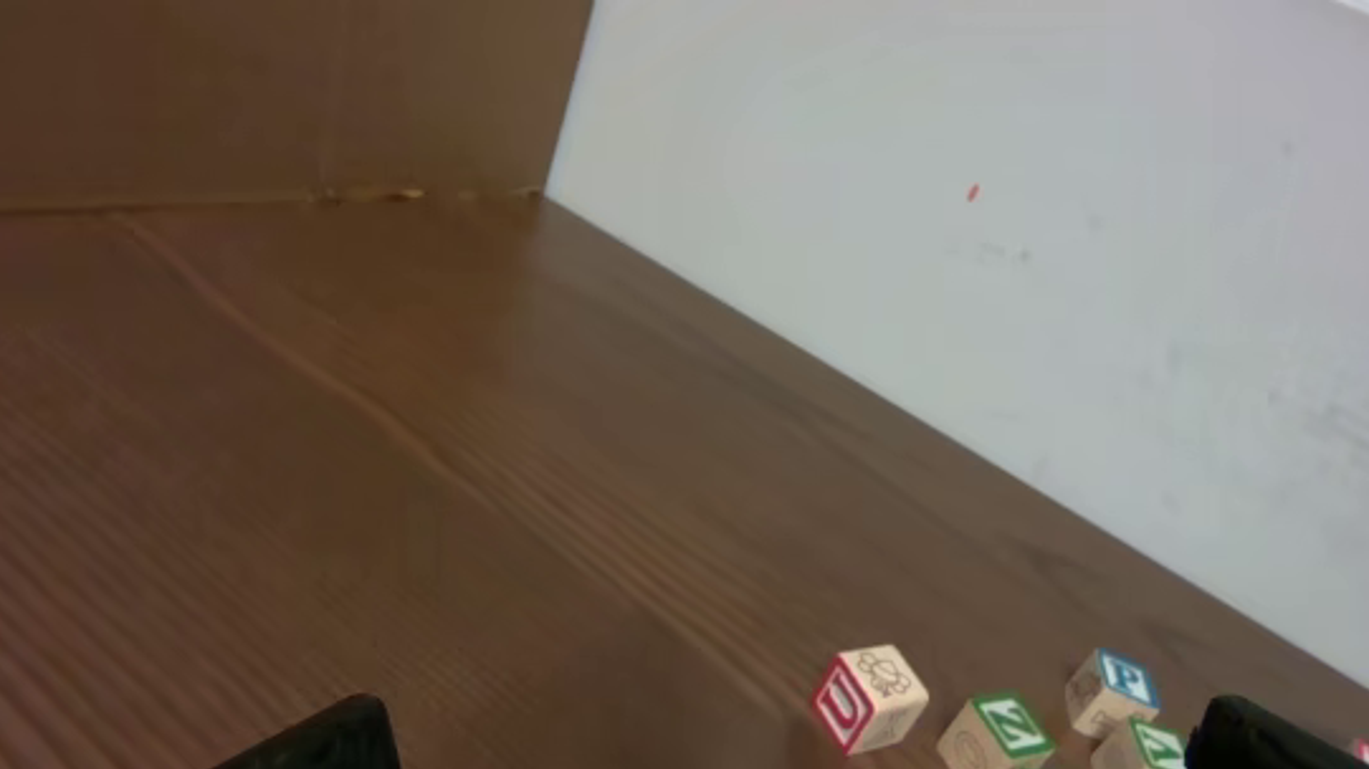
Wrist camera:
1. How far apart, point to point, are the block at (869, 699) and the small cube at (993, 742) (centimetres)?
~5.6 cm
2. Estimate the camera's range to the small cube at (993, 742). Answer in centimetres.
Roughly 32.7 cm from the viewpoint.
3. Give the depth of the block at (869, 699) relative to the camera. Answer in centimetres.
Depth: 31.7 cm.
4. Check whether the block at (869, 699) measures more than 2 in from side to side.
no
